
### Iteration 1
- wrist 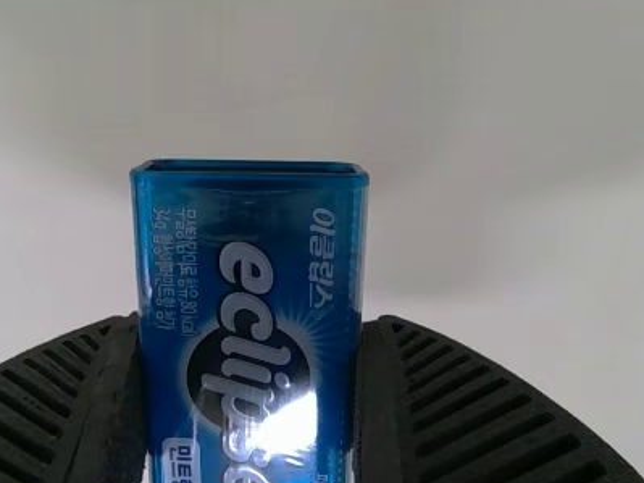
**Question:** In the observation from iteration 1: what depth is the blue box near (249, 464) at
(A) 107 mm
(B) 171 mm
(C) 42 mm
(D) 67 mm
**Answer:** A

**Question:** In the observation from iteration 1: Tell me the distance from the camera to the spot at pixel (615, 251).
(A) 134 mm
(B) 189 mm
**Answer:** B


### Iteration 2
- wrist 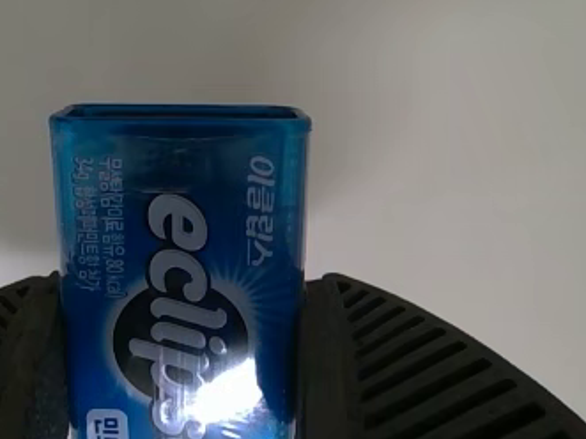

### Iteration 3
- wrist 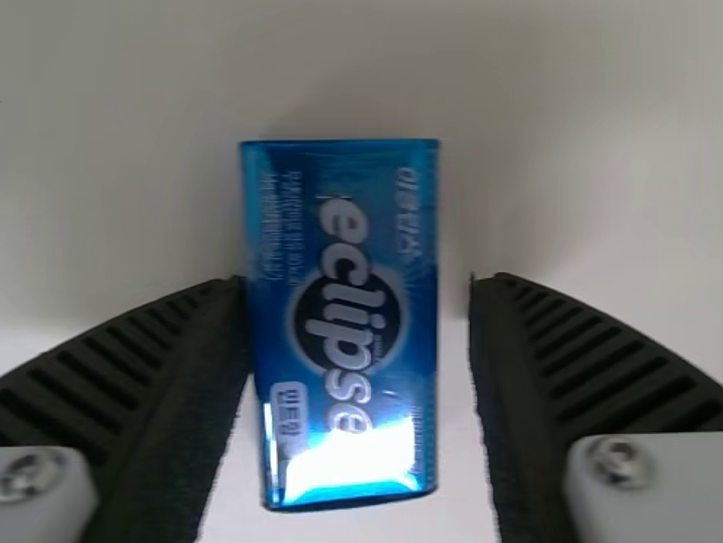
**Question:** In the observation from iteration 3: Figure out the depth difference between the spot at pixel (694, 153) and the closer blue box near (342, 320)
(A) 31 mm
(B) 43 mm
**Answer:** A

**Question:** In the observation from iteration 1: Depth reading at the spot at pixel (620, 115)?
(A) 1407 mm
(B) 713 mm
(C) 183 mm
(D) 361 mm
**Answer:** C

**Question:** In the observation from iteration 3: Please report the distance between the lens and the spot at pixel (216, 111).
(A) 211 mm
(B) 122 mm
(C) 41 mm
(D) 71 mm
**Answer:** B

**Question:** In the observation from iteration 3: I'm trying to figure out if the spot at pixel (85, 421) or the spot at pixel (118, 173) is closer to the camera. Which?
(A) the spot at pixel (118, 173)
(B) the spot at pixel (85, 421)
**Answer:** B

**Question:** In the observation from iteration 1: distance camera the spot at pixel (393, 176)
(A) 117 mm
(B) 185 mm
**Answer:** B

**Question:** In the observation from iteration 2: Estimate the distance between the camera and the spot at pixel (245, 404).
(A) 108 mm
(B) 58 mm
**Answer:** A

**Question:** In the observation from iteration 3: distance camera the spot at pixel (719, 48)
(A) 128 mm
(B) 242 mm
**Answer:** A

